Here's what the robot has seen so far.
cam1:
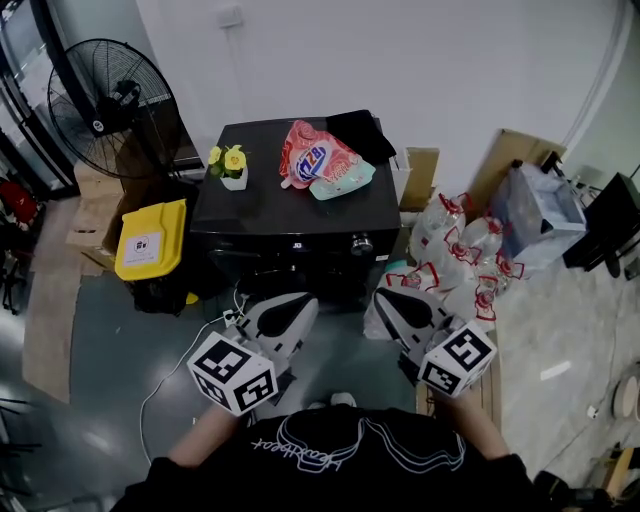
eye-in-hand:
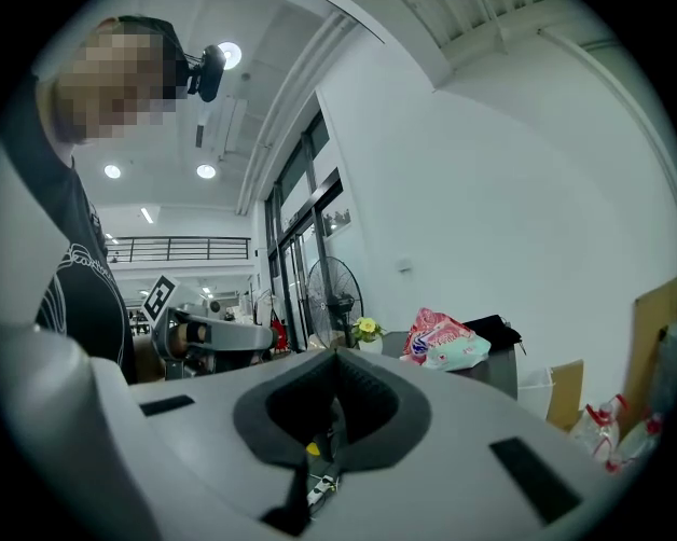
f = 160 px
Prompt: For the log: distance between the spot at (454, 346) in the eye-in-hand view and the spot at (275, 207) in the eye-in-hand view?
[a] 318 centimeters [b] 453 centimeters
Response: b

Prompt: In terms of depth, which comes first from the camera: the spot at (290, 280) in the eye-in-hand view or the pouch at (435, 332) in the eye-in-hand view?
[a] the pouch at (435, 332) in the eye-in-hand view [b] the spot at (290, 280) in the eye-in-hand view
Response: a

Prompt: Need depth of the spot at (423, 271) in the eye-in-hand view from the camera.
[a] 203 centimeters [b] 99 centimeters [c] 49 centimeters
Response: b

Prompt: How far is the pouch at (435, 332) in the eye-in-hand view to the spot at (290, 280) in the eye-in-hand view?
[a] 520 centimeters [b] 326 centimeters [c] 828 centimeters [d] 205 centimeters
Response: b

